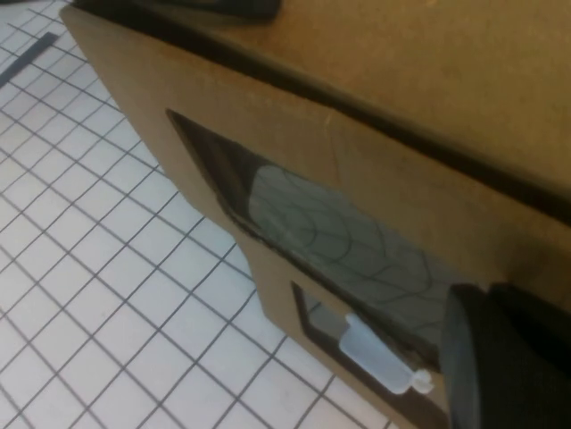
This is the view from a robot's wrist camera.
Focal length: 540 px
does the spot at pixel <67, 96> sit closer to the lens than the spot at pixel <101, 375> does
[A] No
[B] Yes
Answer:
A
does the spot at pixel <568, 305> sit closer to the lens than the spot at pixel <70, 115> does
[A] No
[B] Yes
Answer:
B
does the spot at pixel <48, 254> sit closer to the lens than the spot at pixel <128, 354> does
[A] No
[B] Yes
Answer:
A
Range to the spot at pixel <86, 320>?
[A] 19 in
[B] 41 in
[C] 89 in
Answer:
A
